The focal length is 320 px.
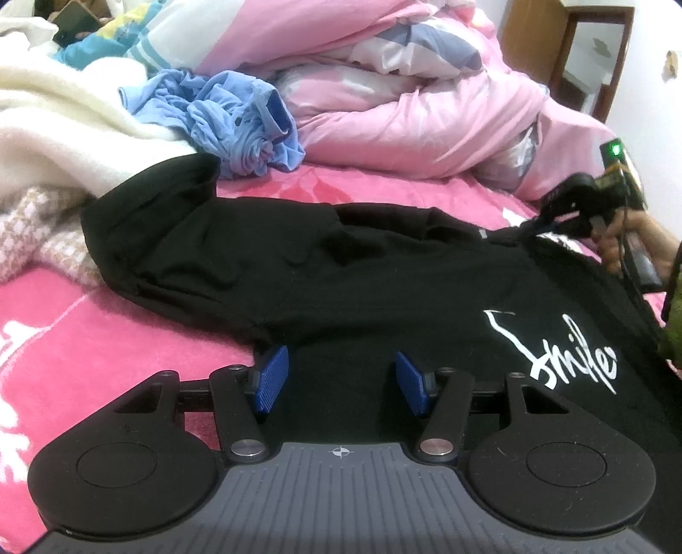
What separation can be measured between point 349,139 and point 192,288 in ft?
1.00

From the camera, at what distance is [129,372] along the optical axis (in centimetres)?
11.8

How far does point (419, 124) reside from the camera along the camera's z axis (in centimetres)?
39.0

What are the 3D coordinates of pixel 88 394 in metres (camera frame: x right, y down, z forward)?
(-0.111, 0.050, 0.100)

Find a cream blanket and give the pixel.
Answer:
[64,115]

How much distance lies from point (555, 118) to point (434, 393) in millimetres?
597

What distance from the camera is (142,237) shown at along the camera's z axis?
147mm

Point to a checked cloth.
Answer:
(34, 230)

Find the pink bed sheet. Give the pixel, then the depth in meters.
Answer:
[85, 324], 0.127 meters

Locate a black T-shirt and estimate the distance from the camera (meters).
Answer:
(324, 273), 0.196 meters

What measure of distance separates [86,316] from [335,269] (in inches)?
6.06

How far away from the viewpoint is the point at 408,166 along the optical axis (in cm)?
42.2

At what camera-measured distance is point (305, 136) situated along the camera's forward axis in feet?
1.22

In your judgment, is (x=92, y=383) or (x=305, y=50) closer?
(x=92, y=383)

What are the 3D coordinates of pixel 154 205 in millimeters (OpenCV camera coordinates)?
(-106, -43, 154)

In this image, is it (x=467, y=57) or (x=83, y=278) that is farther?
(x=467, y=57)

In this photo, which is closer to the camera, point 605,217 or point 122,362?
point 122,362

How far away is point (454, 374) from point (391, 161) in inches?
14.52

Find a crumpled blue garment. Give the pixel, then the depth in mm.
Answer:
(230, 124), 274 mm

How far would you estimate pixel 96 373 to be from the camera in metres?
0.11

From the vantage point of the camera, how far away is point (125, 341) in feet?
0.43

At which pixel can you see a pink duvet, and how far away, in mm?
(384, 98), 392 mm

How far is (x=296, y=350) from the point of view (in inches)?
5.89
